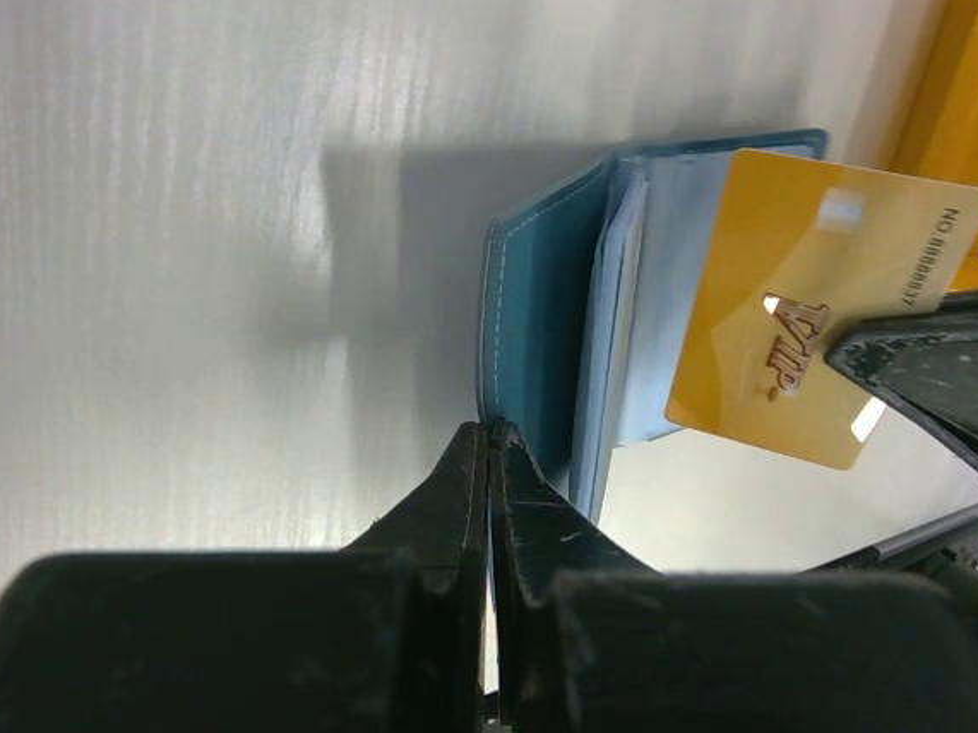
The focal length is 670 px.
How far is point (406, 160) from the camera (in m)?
0.15
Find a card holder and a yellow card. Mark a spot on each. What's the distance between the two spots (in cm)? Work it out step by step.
Card holder: at (540, 249), depth ≈ 13.8 cm
Yellow card: at (822, 245), depth ≈ 15.7 cm
Offset across the image ≈ 6.9 cm
Depth offset = 15.7 - 13.8 = 1.9 cm
Distance = sqrt(offset across the image^2 + depth offset^2) = sqrt(6.9^2 + 1.9^2) = 7.2 cm
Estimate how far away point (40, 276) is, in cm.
12.4
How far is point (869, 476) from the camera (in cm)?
38.4
